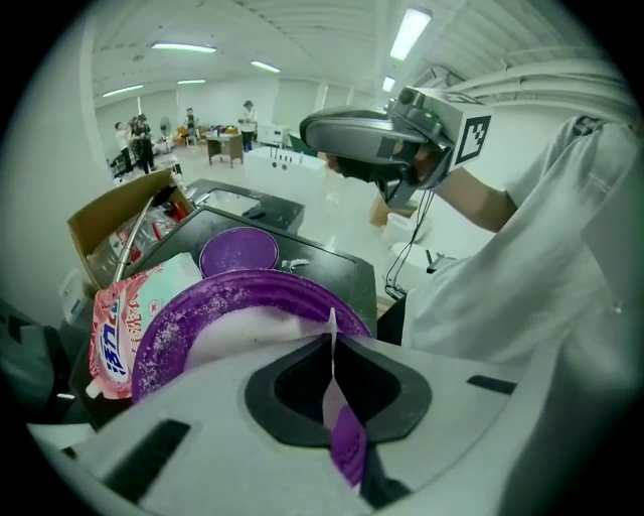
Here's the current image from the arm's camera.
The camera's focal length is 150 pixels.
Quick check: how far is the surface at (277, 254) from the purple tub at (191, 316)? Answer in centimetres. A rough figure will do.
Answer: 23 cm
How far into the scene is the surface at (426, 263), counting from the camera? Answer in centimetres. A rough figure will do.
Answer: 160 cm
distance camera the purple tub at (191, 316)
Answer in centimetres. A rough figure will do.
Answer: 10 cm
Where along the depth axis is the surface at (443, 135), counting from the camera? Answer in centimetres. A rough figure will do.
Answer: 10 cm
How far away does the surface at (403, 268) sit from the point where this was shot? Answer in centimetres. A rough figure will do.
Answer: 162 cm
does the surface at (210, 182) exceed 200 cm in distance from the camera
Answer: no
